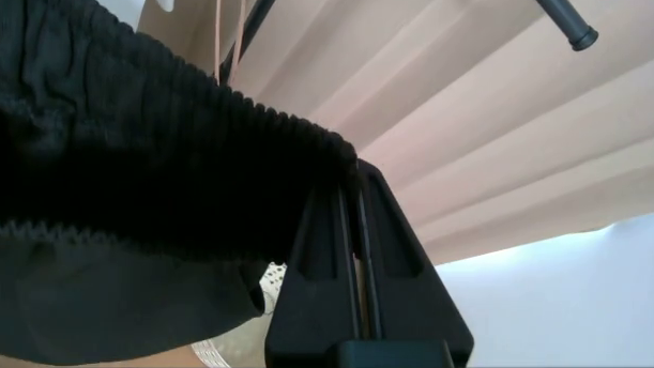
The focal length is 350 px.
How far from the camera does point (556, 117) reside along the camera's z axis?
0.691 meters

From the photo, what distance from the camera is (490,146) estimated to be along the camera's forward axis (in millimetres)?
795

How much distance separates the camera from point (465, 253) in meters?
1.200

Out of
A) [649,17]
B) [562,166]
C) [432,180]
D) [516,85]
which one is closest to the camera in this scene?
[649,17]

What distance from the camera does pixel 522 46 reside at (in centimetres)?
60.2

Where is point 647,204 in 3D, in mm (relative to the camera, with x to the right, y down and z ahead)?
(724, 47, 797)

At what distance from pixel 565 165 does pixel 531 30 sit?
1.149 ft

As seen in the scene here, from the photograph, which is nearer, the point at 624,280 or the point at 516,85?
the point at 516,85

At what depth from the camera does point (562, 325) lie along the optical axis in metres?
0.870

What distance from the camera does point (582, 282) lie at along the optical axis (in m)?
0.873

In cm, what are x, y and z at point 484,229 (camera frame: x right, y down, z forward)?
(47.6, 13.8, 106.6)

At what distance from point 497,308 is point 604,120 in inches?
24.15

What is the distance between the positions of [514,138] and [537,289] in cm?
46.8

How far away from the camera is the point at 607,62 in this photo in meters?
0.590

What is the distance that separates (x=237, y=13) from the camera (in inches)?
27.66

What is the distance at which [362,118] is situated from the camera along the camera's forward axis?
0.839m

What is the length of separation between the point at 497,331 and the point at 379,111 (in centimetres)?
72.1

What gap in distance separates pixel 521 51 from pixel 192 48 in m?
0.726

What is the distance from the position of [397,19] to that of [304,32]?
0.196m

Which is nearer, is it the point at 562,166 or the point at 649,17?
the point at 649,17

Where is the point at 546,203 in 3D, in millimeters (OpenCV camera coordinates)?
(561, 51, 900)

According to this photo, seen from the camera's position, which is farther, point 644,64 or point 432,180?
point 432,180

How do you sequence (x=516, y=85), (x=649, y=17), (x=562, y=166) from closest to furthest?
(x=649, y=17)
(x=516, y=85)
(x=562, y=166)
